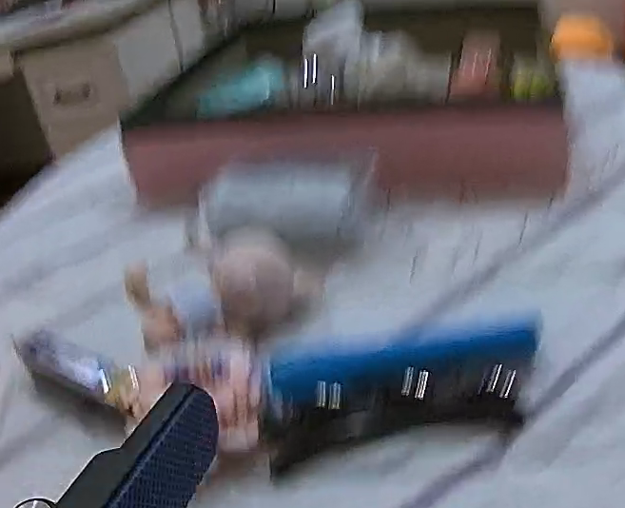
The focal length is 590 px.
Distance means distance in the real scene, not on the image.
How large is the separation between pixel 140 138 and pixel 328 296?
17.5cm

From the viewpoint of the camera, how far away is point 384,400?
204mm

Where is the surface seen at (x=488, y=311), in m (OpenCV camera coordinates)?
(0.074, 0.025, 0.241)

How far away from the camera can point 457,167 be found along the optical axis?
12.28 inches

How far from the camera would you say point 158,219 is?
14.43 inches

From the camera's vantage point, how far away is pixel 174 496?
9.8 centimetres

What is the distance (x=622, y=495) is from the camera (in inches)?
6.14

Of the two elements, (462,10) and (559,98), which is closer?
(559,98)

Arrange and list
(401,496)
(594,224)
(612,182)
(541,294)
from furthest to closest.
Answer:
(612,182), (594,224), (541,294), (401,496)

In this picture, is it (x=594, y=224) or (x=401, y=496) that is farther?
(x=594, y=224)

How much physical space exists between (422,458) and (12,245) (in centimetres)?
31.8

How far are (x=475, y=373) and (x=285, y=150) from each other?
0.181m

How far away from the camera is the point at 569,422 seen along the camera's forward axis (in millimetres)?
185

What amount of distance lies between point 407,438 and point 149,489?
128 mm

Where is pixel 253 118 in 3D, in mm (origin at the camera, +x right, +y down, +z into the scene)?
(-36, -77, 332)

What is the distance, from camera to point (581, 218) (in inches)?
10.92

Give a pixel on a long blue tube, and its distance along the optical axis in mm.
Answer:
(402, 352), 209 mm

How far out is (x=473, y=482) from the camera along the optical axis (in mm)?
178
